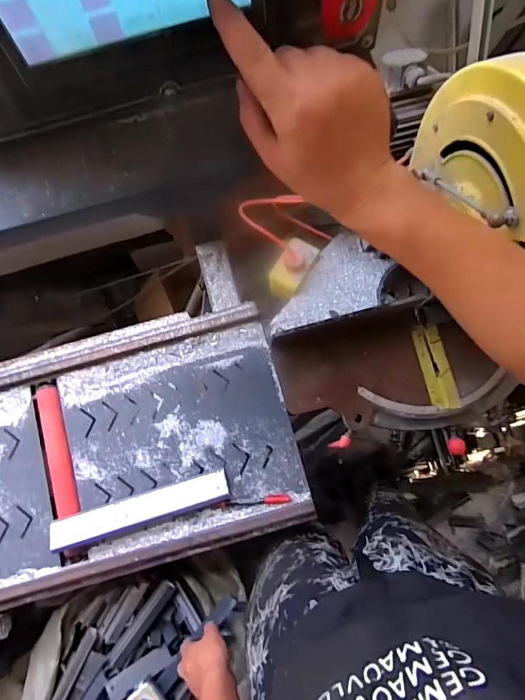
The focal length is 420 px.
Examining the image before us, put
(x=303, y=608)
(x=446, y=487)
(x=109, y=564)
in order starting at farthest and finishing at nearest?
1. (x=446, y=487)
2. (x=109, y=564)
3. (x=303, y=608)

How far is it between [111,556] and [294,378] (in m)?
0.448

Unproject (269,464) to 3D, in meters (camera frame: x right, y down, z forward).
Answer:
(0.013, 0.206, 0.760)

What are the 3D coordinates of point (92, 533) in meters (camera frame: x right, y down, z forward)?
(-0.293, 0.316, 0.725)

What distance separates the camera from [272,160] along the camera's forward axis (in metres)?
0.299

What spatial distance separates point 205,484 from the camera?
740 mm

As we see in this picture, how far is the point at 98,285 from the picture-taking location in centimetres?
147.4

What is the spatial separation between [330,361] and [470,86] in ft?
1.521

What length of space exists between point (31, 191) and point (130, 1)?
5.91 inches

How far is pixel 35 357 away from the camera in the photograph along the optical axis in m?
0.834

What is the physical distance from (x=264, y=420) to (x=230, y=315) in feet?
0.678

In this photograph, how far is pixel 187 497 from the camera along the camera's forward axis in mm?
735

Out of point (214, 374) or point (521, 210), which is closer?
point (521, 210)

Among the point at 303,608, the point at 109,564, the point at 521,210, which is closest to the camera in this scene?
the point at 521,210

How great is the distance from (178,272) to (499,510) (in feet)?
4.265

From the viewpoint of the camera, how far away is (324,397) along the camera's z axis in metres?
0.777

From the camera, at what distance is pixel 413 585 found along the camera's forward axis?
47.4 centimetres

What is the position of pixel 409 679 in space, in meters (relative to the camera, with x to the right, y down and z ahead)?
(0.085, 0.191, 0.244)

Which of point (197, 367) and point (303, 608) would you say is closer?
point (303, 608)

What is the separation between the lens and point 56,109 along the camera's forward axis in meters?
0.316

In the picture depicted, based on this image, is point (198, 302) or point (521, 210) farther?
point (198, 302)

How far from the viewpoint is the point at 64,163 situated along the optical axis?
331 millimetres

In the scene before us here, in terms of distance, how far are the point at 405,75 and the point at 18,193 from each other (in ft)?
1.893
